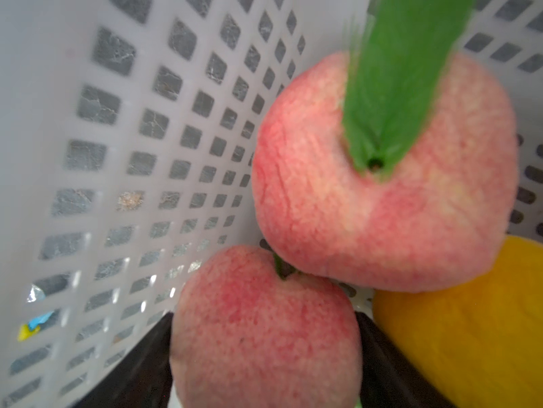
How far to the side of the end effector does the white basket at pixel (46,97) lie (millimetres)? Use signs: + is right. -36
